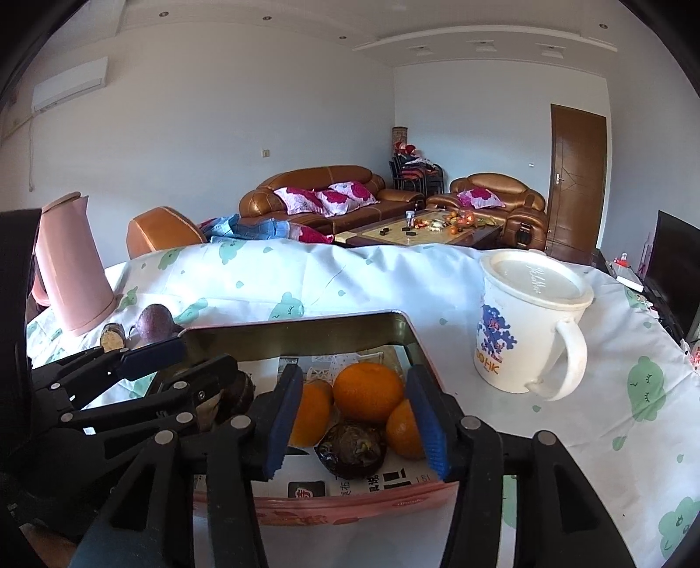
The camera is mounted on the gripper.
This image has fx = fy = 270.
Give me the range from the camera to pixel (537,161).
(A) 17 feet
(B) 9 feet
(B)
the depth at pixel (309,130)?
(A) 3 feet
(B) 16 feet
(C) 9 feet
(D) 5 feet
(C)
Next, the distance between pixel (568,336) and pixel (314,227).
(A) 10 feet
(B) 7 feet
(B)
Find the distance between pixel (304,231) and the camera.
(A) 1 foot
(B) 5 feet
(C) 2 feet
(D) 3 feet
(B)
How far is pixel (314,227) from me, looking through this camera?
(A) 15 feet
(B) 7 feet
(B)
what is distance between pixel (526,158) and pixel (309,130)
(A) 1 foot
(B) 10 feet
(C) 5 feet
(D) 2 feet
(B)
